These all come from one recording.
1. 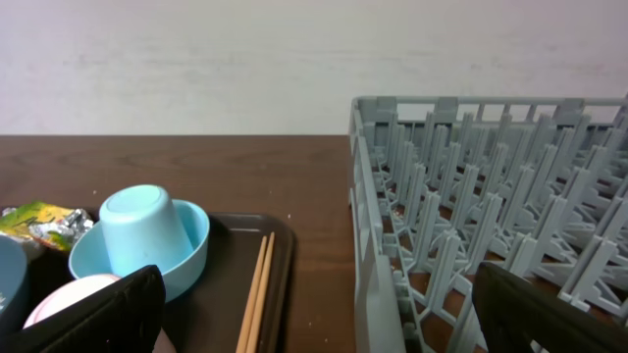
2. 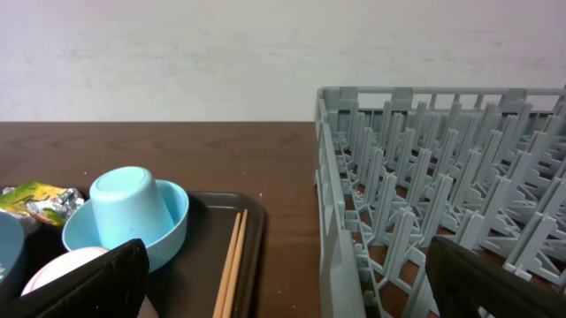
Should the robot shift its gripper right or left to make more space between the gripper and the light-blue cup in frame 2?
right

